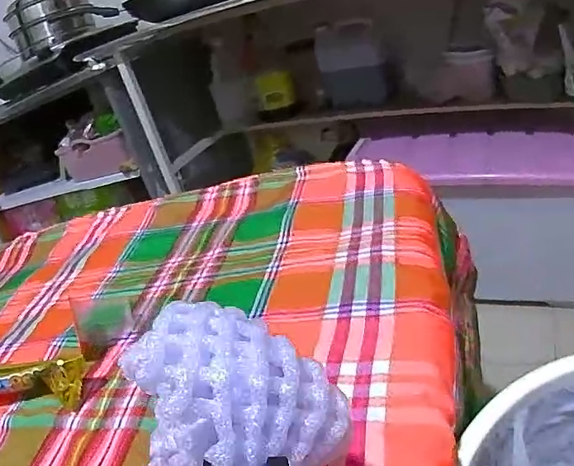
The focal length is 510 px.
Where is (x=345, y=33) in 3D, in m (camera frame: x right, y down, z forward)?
(0.143, -0.477, 1.134)

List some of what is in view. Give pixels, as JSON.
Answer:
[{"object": "lilac foam fruit net", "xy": [234, 400]}]

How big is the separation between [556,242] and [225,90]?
2.830ft

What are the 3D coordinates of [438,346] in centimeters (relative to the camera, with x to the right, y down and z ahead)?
(8.3, 5.9, 26.4)

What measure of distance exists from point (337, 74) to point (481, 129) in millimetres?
355

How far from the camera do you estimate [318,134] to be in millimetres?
1342

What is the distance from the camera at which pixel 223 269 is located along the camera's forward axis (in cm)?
39.6

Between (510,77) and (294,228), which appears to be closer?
(294,228)

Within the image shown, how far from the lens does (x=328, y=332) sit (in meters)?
0.291

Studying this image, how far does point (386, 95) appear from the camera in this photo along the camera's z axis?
117.0 cm

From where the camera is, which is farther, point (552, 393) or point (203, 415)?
point (552, 393)

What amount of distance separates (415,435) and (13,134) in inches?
60.62

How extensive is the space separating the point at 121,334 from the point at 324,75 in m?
0.981

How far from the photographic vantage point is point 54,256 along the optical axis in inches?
20.77

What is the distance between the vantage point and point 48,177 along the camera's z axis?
136.3 centimetres

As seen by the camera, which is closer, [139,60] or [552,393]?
[552,393]

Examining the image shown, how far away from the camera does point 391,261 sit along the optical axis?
34.1 cm

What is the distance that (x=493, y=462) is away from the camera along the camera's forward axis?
26.3 cm
